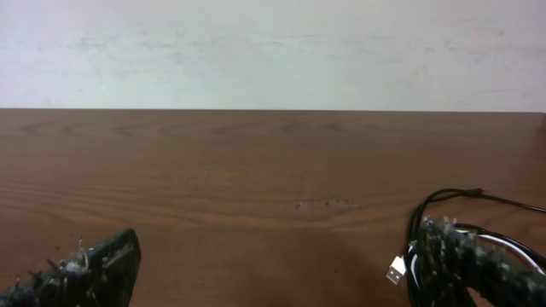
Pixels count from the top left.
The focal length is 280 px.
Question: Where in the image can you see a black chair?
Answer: No black chair in view.

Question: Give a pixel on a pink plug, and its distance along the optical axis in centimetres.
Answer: Can't see any pink plug.

